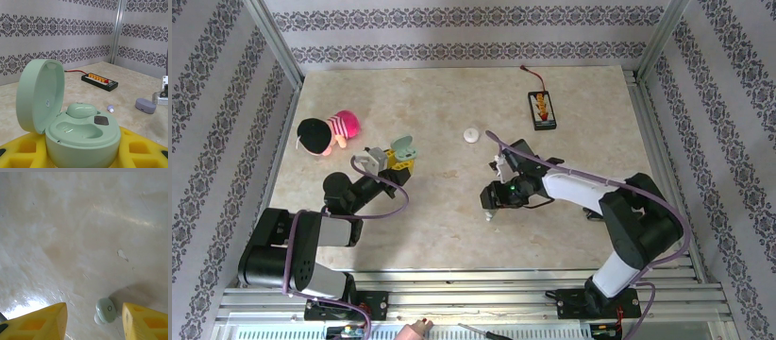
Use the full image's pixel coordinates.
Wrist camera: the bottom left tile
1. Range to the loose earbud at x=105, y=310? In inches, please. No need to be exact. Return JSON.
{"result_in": 5}
